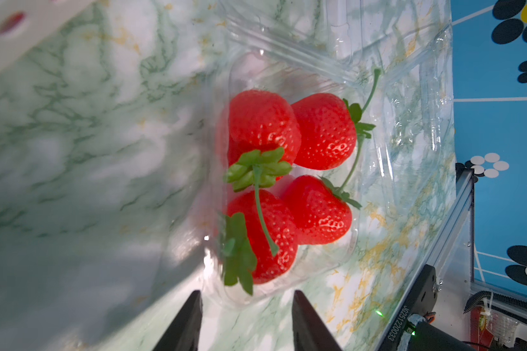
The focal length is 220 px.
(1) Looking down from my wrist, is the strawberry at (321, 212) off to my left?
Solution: no
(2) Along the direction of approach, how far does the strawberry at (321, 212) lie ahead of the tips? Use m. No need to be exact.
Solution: 0.03
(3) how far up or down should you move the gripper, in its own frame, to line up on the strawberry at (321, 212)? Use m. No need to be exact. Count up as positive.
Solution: 0.02
